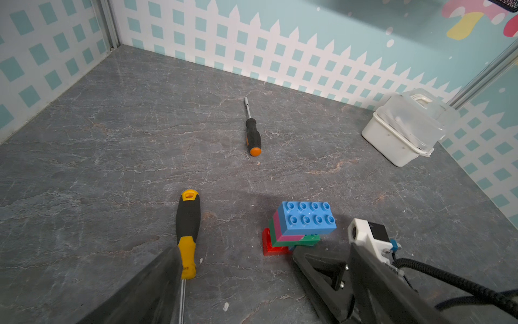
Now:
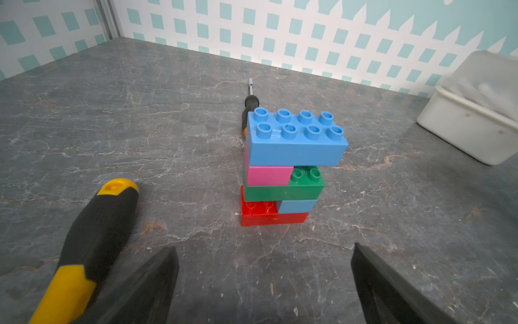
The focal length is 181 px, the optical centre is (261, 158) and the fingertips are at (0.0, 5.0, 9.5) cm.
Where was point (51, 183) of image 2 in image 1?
[138, 192]
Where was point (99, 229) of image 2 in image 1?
[192, 218]
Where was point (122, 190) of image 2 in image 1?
[195, 196]
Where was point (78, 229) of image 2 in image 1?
[180, 219]
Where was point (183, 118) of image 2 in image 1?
[204, 137]
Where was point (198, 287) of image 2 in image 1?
[240, 243]
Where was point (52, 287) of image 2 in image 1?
[181, 246]
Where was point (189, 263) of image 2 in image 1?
[233, 233]
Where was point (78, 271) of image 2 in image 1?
[190, 238]
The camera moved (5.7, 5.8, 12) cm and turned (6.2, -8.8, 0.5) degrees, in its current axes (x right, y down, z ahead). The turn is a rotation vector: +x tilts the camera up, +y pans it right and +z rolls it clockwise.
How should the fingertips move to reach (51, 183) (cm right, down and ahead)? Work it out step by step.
In image 1: (138, 192)
Lens distortion: small
Corrected for the turn = (138, 192) rotated by (-6.2, 8.8, -0.5) degrees = (173, 210)
Shift in x = 173 − 51 = 122 px
Pixels from centre = 173 − 261 = -88 px
Depth = (focal length × move right − pixels from centre × move ahead) ÷ shift = (181 × 5.7 − (-88) × 12) ÷ 122 = (1031.7 − (-1056)) ÷ 122 = 2087.7 ÷ 122 = 17.1 cm
Right of the camera = (x − centre x) × depth ÷ focal length = (51 − 261) × 17.1 ÷ 181 = -19.8 cm
Down from the camera = (y − centre y) × depth ÷ focal length = (183 − 158) × 17.1 ÷ 181 = 2.4 cm
Offset = (right, down, depth) − fingertips = (-19.8, 2.4, 17.1) − (0.0, 5.0, 9.5) = (-19.8, -2.6, 7.6) cm
Would the fingertips close on that exact spot? no
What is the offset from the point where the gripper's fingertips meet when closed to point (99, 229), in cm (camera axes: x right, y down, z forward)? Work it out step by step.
In image 1: (192, 218)
Lens distortion: small
Corrected for the turn = (192, 218) rotated by (-6.2, 8.8, -0.5) degrees = (221, 238)
Shift in x = 221 − 99 = 122 px
Pixels from centre = 221 − 261 = -40 px
Depth = (focal length × move right − pixels from centre × move ahead) ÷ shift = (181 × 5.7 − (-40) × 12) ÷ 122 = (1031.7 − (-480)) ÷ 122 = 1511.7 ÷ 122 = 12.4 cm
Right of the camera ≈ -11.1 cm
Down from the camera ≈ 4.6 cm
Offset = (right, down, depth) − fingertips = (-11.1, 4.6, 12.4) − (0.0, 5.0, 9.5) = (-11.1, -0.4, 2.9) cm
Would the fingertips close on that exact spot? no
